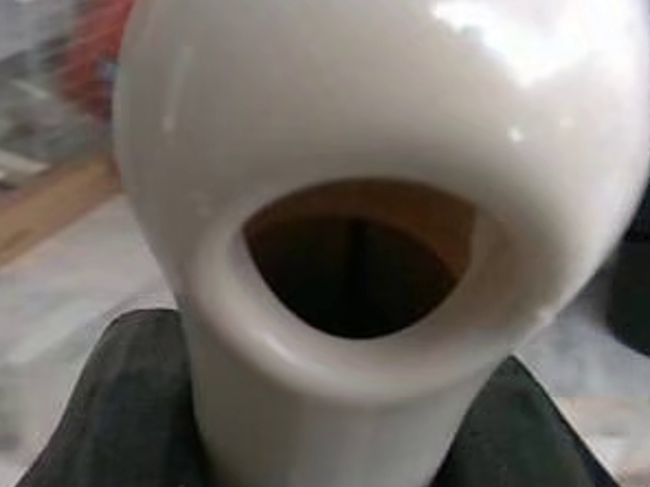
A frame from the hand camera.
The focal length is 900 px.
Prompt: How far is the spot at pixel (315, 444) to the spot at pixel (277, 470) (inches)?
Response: 0.2in

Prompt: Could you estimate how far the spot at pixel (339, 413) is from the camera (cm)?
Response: 6.2cm

